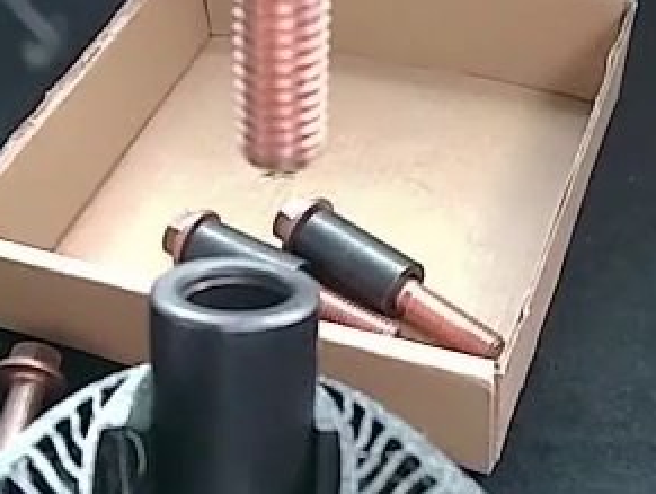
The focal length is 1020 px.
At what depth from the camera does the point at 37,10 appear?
0.423 m

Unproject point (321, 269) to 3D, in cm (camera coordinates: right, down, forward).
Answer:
(-0.2, 0.6, 29.0)

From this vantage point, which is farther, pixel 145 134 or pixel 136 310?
pixel 145 134

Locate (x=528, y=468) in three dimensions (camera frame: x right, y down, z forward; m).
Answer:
(0.050, 0.055, 0.263)

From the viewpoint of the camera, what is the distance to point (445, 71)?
1.192ft

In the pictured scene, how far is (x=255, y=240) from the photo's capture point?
292mm

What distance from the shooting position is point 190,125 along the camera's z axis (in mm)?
361

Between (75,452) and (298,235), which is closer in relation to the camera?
(75,452)

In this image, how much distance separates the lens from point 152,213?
0.333 metres

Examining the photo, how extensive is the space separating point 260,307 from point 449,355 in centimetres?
12.3

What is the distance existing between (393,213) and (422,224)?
0.011 meters

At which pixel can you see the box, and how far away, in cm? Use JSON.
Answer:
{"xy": [449, 10], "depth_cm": 34.5}

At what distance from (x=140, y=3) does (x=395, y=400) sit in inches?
6.81

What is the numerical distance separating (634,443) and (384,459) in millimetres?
168

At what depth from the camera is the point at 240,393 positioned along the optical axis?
11.2 centimetres

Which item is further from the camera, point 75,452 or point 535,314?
point 535,314

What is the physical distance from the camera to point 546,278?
0.898 feet

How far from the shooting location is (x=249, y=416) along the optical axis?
4.45 inches
